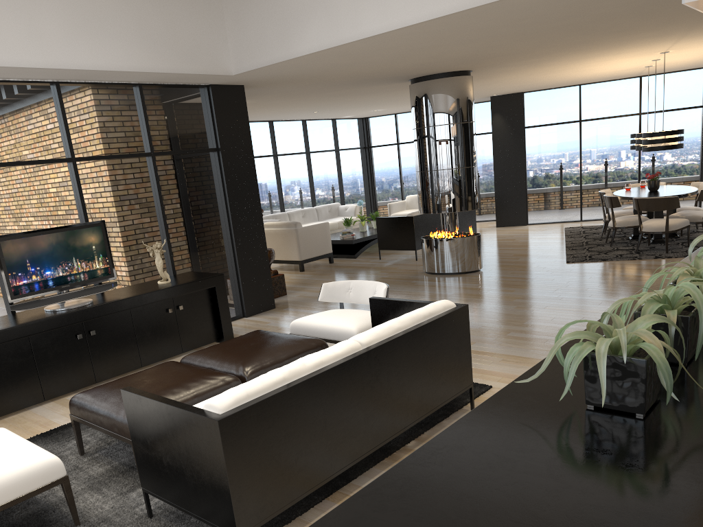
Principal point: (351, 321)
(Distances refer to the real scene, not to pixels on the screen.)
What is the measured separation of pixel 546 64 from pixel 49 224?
22.0 feet

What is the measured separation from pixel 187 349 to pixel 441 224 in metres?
4.31

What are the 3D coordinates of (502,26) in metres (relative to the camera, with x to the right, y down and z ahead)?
(1.34, -2.61, 5.35)

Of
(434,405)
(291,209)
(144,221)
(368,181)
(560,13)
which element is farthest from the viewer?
(368,181)

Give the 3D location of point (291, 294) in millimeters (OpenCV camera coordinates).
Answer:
(-858, -393, 8660)

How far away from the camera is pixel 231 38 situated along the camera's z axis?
626cm

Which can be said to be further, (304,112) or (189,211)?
(304,112)

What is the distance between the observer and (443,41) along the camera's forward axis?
5.77 m

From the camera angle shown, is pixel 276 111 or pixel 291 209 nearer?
pixel 276 111

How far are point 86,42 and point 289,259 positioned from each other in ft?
18.3

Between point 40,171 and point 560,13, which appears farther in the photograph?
point 40,171

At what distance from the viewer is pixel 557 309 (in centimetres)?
637

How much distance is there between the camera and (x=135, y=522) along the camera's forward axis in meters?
3.20

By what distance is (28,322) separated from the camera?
495 centimetres

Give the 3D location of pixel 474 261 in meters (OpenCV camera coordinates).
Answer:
(1.76, -0.86, 8.69)

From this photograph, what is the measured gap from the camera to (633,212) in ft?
32.2

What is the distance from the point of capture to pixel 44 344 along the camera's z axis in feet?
16.9

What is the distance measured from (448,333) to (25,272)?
12.1 feet

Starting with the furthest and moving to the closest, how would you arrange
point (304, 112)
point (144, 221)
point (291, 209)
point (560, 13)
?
point (291, 209)
point (304, 112)
point (144, 221)
point (560, 13)

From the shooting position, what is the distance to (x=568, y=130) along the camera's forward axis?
40.8 ft

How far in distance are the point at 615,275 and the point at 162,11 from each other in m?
5.94

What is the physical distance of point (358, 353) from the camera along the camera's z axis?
10.5 feet

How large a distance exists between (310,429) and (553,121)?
11.5m
